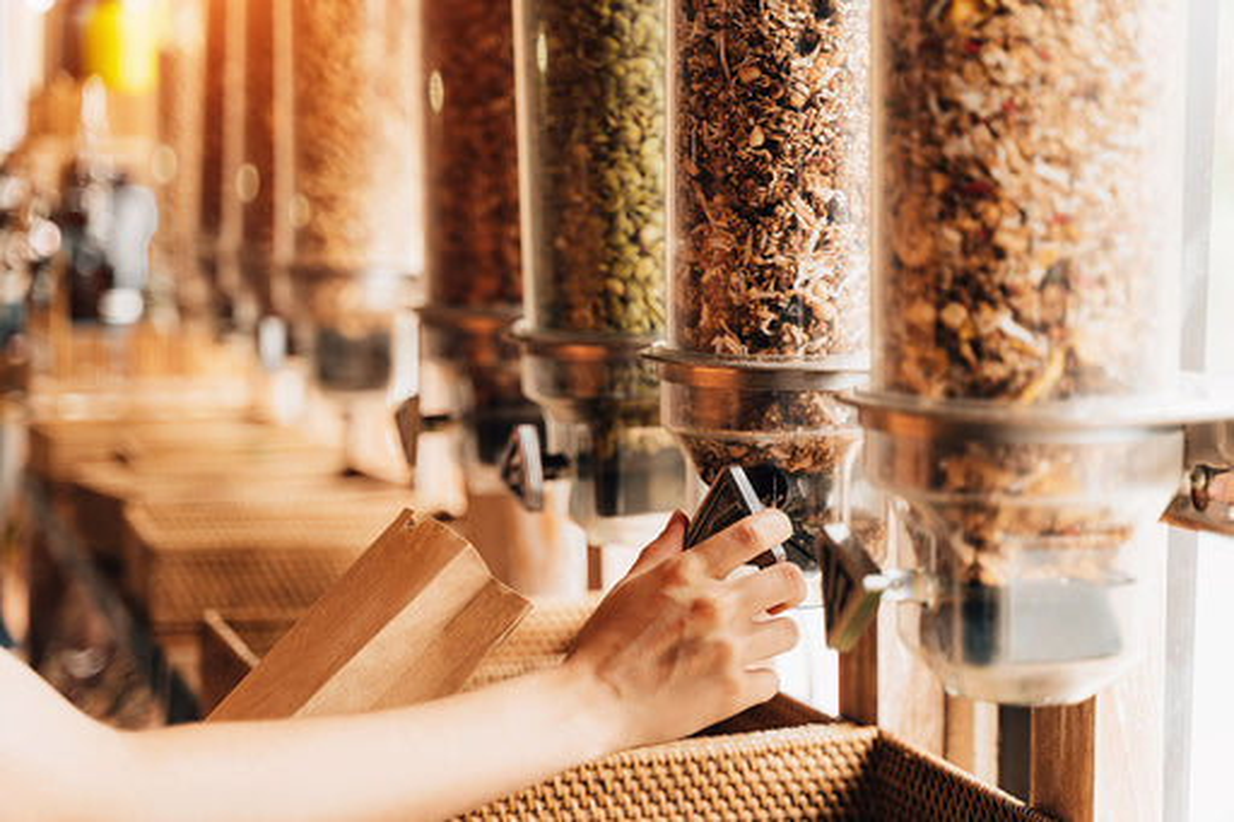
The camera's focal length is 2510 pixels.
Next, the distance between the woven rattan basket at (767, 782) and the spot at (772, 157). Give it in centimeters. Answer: 31.5 cm
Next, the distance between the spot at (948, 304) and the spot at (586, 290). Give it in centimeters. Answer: 42.4 cm
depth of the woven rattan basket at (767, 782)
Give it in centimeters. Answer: 126.6 cm
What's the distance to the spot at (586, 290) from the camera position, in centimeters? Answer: 142.5 cm
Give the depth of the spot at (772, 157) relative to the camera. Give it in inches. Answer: 47.4 in
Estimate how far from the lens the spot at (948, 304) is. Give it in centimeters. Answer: 103.1 cm
